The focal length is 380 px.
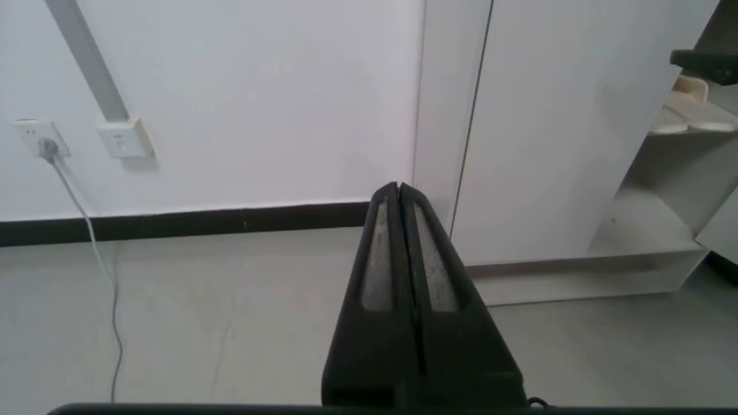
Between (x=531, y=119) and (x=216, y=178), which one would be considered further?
(x=216, y=178)

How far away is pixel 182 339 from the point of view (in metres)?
0.706

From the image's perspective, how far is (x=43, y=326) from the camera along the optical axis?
723mm

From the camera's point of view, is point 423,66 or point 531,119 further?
point 423,66

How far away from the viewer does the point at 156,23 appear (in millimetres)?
602

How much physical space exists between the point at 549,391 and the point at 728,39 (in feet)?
2.176

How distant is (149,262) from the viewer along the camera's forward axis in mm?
822

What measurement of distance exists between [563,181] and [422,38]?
1.101ft

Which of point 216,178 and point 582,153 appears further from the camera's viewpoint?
point 216,178

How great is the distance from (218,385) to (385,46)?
0.661 metres

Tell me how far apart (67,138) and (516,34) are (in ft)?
2.592

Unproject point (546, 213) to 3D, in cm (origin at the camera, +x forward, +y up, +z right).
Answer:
(58.2, -0.2, 28.2)

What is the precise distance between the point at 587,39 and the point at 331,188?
0.540 meters

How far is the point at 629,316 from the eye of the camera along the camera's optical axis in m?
0.753

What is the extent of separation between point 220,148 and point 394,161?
355mm

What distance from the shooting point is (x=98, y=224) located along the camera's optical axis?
813mm

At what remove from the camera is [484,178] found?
0.520 meters

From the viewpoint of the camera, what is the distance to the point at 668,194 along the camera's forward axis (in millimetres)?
744

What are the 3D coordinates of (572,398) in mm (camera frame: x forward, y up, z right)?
(633, -320, 356)

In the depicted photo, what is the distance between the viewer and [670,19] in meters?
0.404

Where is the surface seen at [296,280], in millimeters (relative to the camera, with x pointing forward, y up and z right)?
(792, -144, -146)
